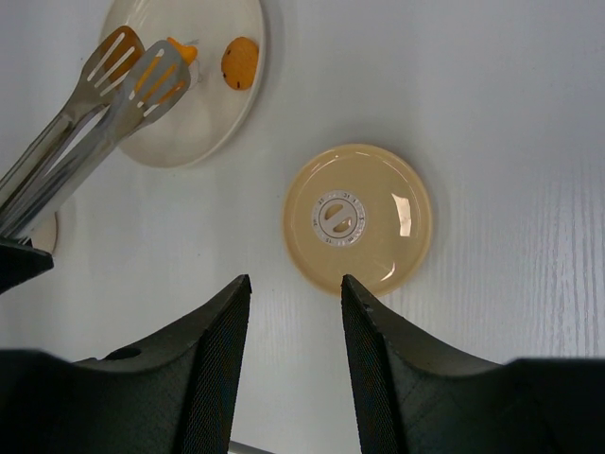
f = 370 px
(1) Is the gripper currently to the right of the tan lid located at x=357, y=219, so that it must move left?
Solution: nope
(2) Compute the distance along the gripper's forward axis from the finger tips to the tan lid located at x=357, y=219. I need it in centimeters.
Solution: about 10.3 cm
